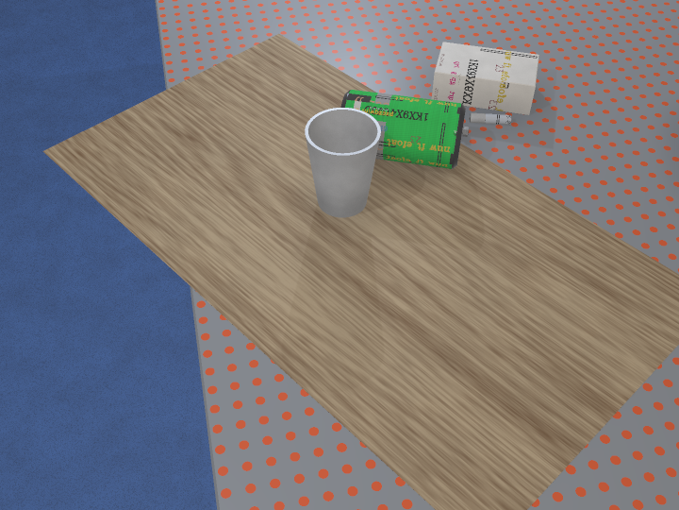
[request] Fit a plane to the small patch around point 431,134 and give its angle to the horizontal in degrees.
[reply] 54 degrees
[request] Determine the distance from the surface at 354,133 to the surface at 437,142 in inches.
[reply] 3.3 inches
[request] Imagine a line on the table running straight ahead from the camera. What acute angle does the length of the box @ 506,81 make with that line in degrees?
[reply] 77 degrees
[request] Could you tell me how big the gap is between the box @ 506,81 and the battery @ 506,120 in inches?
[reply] 0.6 inches
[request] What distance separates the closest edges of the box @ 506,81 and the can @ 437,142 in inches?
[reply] 2.5 inches
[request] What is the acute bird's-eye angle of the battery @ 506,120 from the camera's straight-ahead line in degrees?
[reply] 85 degrees
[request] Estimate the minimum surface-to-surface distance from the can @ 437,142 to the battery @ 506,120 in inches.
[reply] 1.6 inches
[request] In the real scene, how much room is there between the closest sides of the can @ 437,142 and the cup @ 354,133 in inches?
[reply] 0.8 inches
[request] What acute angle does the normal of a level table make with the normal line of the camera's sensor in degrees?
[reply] 43 degrees
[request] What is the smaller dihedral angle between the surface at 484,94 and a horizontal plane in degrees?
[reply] 90 degrees
